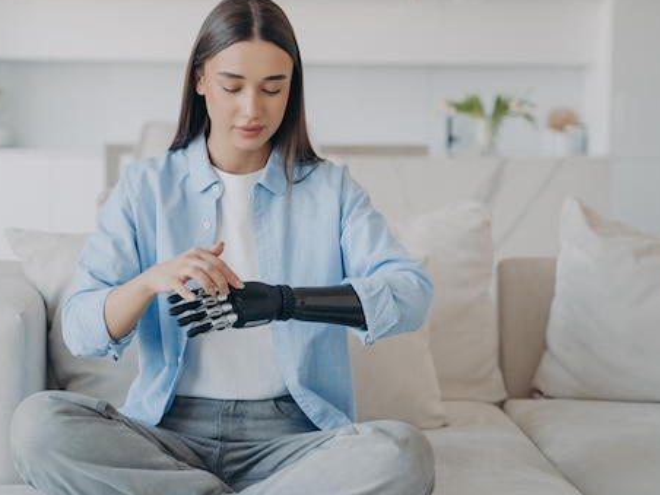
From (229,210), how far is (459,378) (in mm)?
784

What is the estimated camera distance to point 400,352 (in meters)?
2.58

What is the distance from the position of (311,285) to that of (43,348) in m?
0.56

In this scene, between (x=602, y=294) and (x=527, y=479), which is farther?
(x=602, y=294)

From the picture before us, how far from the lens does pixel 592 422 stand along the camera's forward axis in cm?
261

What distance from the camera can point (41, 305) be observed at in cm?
246

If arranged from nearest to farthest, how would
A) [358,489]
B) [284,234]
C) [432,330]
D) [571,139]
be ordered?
[358,489]
[284,234]
[432,330]
[571,139]

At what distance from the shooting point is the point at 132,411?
2.18m

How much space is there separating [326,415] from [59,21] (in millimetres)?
5463

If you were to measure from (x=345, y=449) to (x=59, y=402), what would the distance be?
45cm

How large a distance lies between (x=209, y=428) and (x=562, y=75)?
5.96 meters

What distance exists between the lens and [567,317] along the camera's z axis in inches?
112

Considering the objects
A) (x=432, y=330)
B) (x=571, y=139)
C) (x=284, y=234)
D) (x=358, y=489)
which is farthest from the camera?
(x=571, y=139)

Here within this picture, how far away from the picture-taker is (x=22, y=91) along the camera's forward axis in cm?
752

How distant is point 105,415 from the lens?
2038 millimetres

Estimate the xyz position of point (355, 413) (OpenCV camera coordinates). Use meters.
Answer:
(0.05, 0.30, 2.39)

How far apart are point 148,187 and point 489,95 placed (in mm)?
5692

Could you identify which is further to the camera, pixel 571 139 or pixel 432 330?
pixel 571 139

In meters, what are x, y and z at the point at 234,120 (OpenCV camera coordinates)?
(-0.16, -0.21, 2.15)

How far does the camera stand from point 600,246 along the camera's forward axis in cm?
284

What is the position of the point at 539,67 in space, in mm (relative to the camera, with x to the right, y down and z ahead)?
(1230, -1055, 7726)

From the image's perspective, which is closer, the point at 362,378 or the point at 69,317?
the point at 69,317

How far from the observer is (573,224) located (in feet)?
9.53
